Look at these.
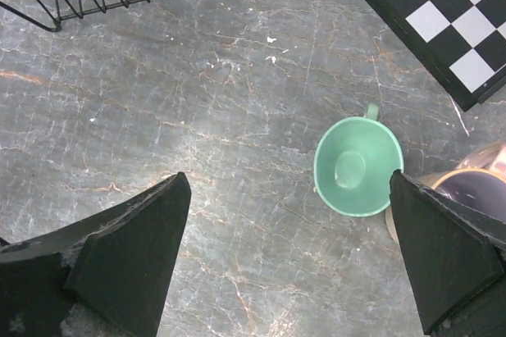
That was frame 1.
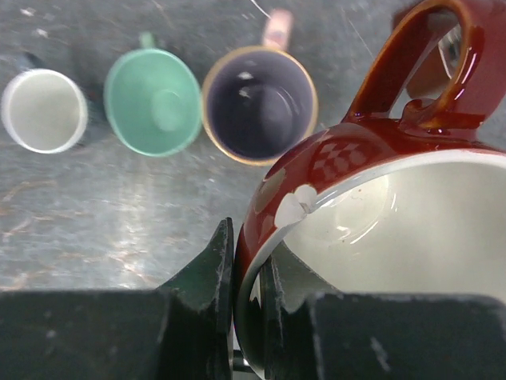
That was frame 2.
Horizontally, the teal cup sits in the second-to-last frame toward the right.
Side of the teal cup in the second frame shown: left.
